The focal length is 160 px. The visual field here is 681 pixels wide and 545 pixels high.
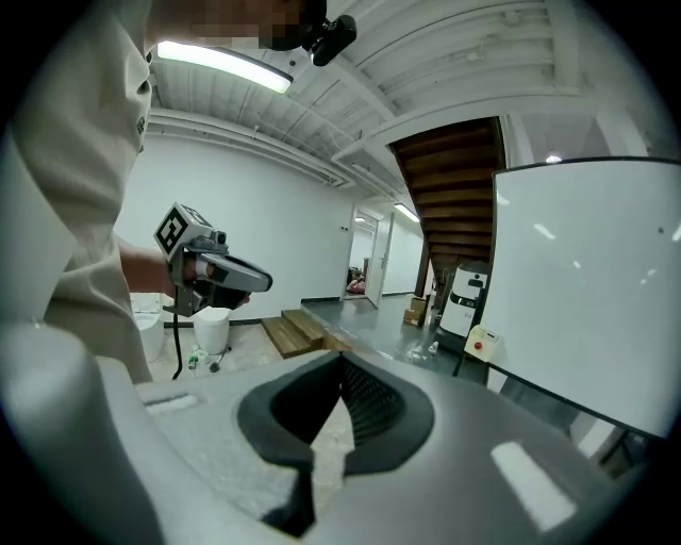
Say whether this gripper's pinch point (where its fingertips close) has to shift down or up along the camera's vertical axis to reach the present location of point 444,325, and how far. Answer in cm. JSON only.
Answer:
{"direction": "down", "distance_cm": 59.4}

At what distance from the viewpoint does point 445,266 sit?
2.960 meters

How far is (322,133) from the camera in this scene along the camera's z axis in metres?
1.850

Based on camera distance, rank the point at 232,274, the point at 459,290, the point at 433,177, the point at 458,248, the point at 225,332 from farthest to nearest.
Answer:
1. the point at 458,248
2. the point at 433,177
3. the point at 459,290
4. the point at 225,332
5. the point at 232,274

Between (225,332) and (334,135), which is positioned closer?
(225,332)

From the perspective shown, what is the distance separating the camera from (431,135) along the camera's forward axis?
4.540ft

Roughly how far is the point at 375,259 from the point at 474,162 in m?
2.686

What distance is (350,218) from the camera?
3.301 metres

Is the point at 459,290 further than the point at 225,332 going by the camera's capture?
Yes

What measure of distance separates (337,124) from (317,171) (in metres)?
0.966

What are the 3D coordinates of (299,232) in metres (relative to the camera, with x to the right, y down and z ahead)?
(-0.695, -0.655, 2.588)

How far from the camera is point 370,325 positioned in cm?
227.2

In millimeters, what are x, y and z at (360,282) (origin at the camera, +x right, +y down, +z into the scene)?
(555, 317, 4654)

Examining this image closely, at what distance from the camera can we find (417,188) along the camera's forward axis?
83.53 inches

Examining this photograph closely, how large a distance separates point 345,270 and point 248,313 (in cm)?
202.7

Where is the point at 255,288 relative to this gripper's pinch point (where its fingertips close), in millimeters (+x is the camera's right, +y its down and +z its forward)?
(-100, -31, 80)

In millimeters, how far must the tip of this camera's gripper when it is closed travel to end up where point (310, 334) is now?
1982

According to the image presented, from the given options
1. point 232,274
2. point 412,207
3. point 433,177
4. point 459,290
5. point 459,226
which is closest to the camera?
point 232,274

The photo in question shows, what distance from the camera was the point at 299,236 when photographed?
260.5cm

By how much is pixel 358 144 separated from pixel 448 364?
105.16 inches

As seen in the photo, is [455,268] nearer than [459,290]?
No

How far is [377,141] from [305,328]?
2.544 meters

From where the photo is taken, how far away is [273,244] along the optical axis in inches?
92.12

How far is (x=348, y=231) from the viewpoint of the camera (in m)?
3.300

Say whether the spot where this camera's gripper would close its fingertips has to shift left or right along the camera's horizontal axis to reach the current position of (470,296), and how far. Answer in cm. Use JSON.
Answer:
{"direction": "right", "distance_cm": 143.0}

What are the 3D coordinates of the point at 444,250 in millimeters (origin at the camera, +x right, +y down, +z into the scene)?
(1936, -397, 2703)

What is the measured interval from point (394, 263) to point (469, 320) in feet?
10.435
